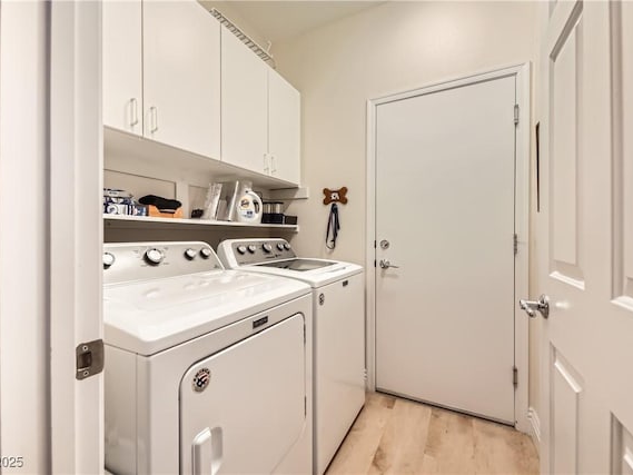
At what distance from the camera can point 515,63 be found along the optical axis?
5.75 ft

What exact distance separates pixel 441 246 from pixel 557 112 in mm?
1235

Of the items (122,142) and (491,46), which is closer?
(122,142)

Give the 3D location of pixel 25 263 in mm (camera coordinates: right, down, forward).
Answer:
(-383, 34, 379)

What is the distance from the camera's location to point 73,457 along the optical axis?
427 mm

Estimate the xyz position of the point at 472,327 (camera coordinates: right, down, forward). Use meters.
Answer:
(1.01, 0.59, 1.88)

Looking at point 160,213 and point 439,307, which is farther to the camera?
point 439,307

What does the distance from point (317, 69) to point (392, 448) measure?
270 centimetres

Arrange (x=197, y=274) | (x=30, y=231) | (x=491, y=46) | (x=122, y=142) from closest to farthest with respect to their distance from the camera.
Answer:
(x=30, y=231) < (x=122, y=142) < (x=197, y=274) < (x=491, y=46)

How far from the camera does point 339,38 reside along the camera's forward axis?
7.51ft

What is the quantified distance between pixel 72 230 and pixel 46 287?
0.09 metres

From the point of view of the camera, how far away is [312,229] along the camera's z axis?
2396mm

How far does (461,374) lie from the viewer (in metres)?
1.91

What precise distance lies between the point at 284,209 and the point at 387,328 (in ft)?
4.19

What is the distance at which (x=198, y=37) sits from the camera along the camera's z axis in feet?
4.77

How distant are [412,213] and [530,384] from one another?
1259 mm

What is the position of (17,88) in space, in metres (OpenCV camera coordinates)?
(-0.39, -0.19, 0.37)

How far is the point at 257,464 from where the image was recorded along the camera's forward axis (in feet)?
3.06

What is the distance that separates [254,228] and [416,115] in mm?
1481

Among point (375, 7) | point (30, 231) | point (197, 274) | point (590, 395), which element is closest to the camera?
point (30, 231)

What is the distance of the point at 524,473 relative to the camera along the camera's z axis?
4.79 feet

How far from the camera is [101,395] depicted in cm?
47

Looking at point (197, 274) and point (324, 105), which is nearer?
point (197, 274)
